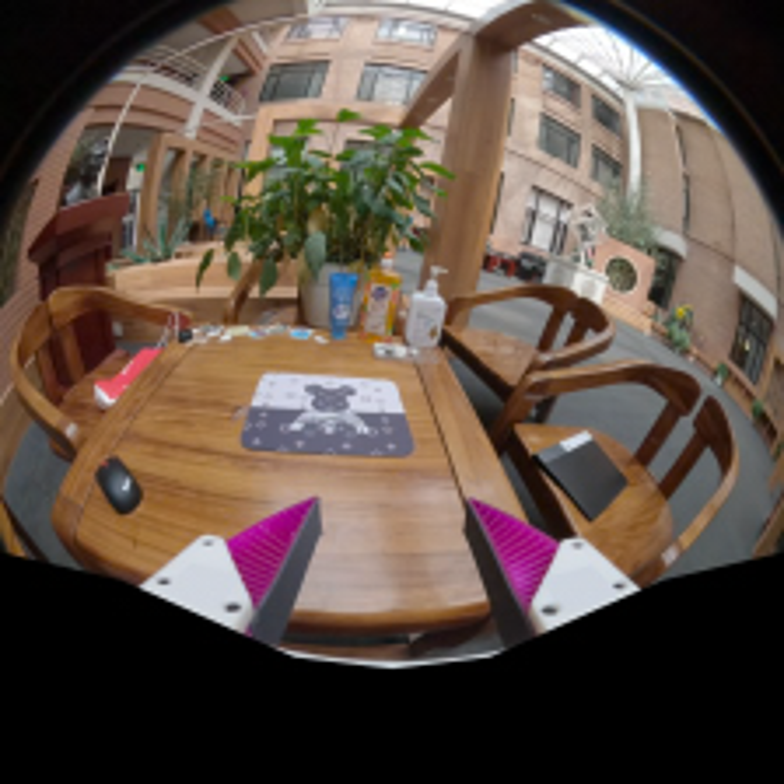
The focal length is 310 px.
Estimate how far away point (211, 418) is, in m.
0.42
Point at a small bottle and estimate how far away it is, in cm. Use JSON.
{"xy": [425, 320], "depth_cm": 72.0}
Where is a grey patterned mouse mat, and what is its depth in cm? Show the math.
Pixel: (330, 418)
Endpoints: (250, 412), (404, 418)
Apparent size = √((404 − 250)² + (418 − 412)²) = 154 px
True size ≈ 25.0 cm
Depth = focal length × true size ÷ apparent size = 310 × 25.0 ÷ 154 = 50.3 cm
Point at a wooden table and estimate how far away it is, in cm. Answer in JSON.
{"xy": [334, 509], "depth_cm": 33.3}
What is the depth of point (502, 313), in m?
3.67
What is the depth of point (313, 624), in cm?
21.8
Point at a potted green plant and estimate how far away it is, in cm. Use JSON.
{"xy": [327, 194], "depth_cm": 91.3}
